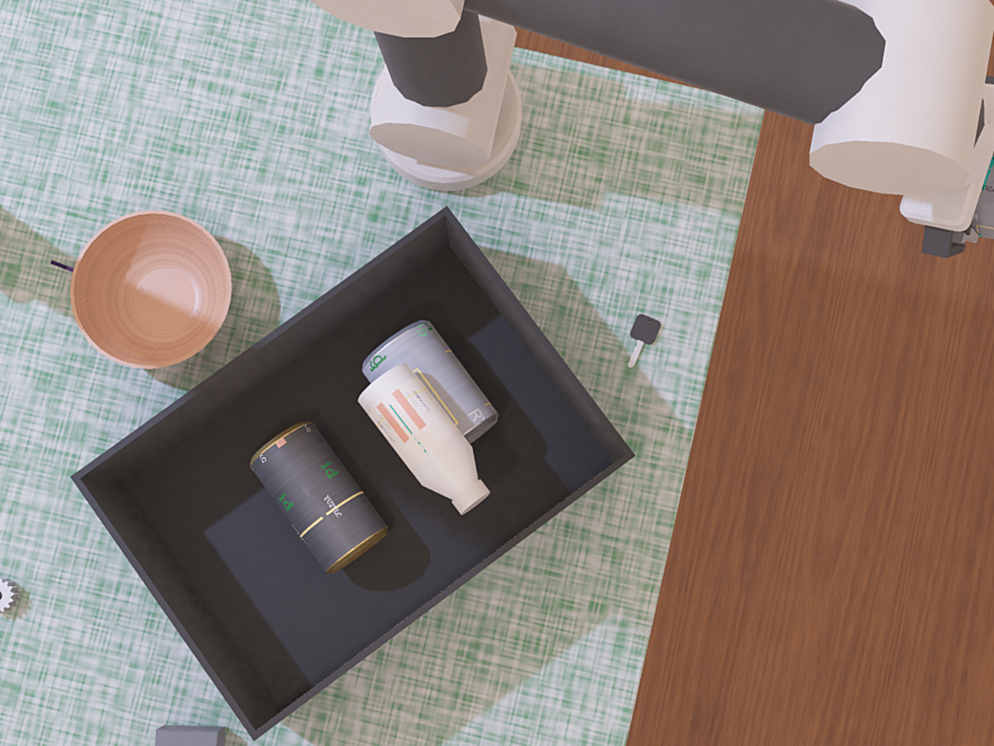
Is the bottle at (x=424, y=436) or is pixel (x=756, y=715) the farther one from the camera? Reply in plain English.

Checking the bottle at (x=424, y=436) against pixel (x=756, y=715), the farther from the camera turns out to be pixel (x=756, y=715).

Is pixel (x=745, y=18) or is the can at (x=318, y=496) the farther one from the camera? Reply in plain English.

Checking pixel (x=745, y=18) against the can at (x=318, y=496), the farther from the camera turns out to be the can at (x=318, y=496).

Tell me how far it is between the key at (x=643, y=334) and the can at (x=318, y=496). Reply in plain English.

A string stretched from the key at (x=643, y=334) to the can at (x=318, y=496) would measure 32.9 cm.

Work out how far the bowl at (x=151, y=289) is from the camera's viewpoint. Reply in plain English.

Along the camera's viewing axis, the bowl at (x=151, y=289) is 119.6 cm out.

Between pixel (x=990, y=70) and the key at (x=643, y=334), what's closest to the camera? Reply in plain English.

When pixel (x=990, y=70) and the key at (x=643, y=334) are compared by distance to the camera, the closer is the key at (x=643, y=334).

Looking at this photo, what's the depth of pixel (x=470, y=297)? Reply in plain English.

The distance from the camera to pixel (x=470, y=297) is 119.6 cm.

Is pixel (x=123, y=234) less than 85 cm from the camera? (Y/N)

N

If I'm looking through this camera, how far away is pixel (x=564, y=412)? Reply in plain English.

The camera sees pixel (x=564, y=412) at a depth of 118.2 cm.

